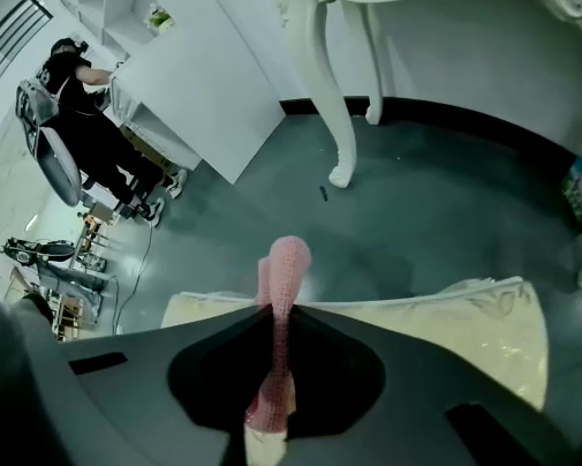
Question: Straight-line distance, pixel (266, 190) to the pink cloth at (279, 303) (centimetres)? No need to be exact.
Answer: ~73 centimetres

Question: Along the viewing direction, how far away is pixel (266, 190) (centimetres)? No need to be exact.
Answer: I'd say 79 centimetres.

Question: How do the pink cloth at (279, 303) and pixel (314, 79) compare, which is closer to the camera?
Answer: the pink cloth at (279, 303)

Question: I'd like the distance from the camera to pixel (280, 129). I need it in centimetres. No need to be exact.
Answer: It's about 93 centimetres away.

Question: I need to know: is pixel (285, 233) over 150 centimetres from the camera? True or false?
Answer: False

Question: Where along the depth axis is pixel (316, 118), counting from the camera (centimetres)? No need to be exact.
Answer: Close to 84 centimetres.

